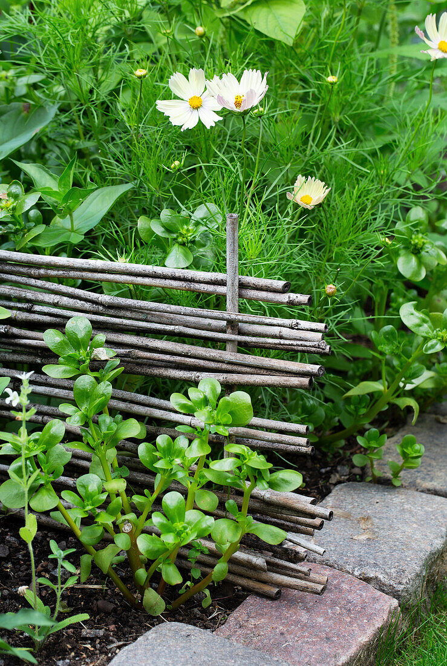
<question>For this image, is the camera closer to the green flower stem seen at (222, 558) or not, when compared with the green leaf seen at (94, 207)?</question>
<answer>yes</answer>
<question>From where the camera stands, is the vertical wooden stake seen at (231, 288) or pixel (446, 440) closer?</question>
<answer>The closer one is the vertical wooden stake seen at (231, 288).</answer>
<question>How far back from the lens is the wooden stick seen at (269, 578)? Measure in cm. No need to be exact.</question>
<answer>It's about 75 centimetres away.</answer>
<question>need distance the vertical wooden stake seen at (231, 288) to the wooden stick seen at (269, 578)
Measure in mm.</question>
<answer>That's roughly 241 millimetres.</answer>
